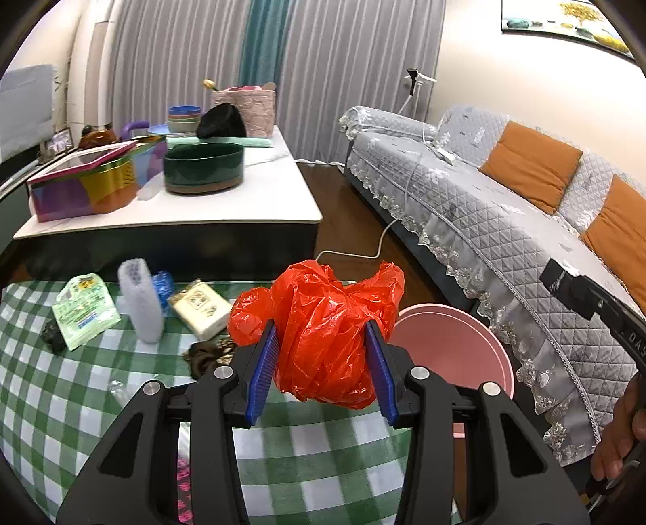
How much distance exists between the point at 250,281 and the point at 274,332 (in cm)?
25.4

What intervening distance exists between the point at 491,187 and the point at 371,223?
647mm

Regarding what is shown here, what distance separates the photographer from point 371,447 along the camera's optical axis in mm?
186

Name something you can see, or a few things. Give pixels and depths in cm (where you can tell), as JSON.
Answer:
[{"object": "grey quilted sofa", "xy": [485, 226], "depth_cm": 59.4}, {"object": "colourful box", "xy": [93, 186]}, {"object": "white cable", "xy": [364, 257]}, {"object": "white-topped coffee table", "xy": [263, 202], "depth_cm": 33.6}, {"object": "crumpled red plastic bag", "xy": [319, 295], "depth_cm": 11.0}, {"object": "cream box", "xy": [200, 309], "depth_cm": 25.9}]

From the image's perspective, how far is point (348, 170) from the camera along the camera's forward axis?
1.647 meters

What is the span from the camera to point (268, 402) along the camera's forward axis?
0.700ft

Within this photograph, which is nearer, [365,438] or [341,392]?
[341,392]

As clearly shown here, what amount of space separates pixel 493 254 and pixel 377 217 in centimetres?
83.9

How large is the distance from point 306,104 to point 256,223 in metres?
1.981

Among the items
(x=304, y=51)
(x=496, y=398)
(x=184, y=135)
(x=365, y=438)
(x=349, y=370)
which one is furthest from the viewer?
(x=304, y=51)

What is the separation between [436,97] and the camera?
173.7cm

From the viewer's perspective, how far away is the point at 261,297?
12.1 centimetres

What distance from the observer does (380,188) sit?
118.6 centimetres

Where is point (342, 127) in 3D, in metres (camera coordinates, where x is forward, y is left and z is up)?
(1.562, -0.138, 0.959)

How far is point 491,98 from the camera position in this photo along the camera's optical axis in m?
1.140

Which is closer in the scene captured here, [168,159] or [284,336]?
[284,336]

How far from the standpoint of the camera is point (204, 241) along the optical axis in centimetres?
29.3

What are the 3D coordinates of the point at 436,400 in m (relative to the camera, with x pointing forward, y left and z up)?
(0.059, -0.033, -0.040)
